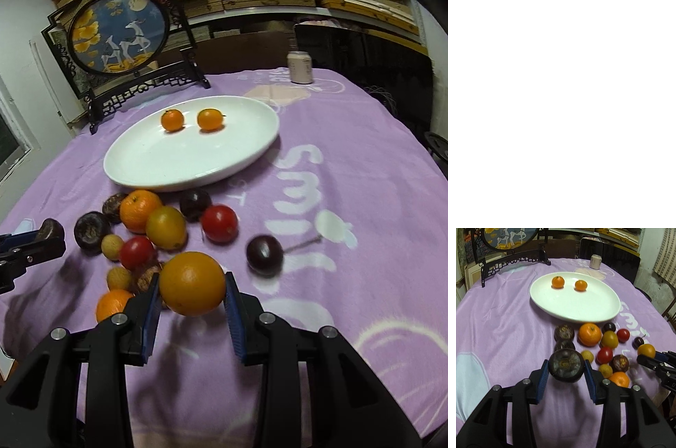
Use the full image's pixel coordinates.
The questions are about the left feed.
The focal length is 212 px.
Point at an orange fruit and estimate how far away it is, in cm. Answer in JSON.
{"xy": [191, 283], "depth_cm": 9.7}
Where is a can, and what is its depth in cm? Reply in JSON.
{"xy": [299, 67], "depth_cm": 37.0}
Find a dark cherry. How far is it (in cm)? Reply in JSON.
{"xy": [264, 254], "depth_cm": 13.8}
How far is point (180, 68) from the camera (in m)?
0.527
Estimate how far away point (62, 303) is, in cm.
17.9
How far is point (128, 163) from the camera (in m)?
0.304
